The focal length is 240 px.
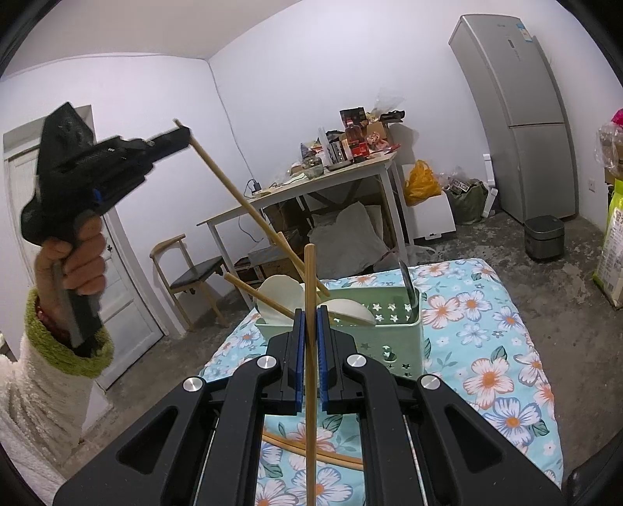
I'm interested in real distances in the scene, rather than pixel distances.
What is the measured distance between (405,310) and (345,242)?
1.375 metres

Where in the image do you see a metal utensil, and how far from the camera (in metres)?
(409,288), 0.196 metres

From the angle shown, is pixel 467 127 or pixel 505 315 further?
pixel 467 127

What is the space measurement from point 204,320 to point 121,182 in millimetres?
1834

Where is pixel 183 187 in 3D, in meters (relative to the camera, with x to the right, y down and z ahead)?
(-1.114, -0.621, 1.855)

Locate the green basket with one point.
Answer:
[401, 343]

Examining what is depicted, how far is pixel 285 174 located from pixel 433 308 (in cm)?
177.4

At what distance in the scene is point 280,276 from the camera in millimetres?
313

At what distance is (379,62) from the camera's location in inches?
62.25

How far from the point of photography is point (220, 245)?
4.946 ft

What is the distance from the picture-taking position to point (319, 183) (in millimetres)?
1025

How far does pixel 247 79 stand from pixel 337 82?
107.8 cm

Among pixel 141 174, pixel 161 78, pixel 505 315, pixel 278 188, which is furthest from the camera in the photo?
pixel 161 78

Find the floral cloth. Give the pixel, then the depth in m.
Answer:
(486, 350), 0.232 m

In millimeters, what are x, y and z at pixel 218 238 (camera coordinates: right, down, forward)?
(-595, -127, 1495)

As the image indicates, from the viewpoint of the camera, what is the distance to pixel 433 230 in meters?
1.593

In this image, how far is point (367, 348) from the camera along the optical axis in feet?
0.702

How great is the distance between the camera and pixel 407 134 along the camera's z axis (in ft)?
6.028

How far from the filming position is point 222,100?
2345 millimetres

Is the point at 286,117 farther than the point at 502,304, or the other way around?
the point at 286,117
